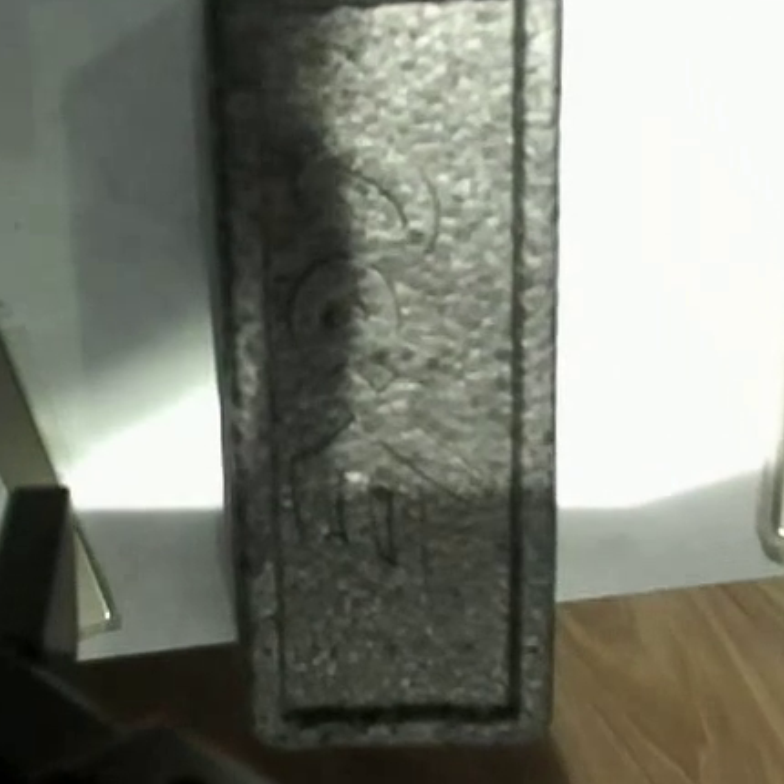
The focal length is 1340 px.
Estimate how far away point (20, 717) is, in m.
0.105
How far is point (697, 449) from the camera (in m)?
0.223
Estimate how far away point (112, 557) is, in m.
0.248
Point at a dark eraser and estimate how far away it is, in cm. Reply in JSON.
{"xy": [387, 53], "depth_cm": 19.6}
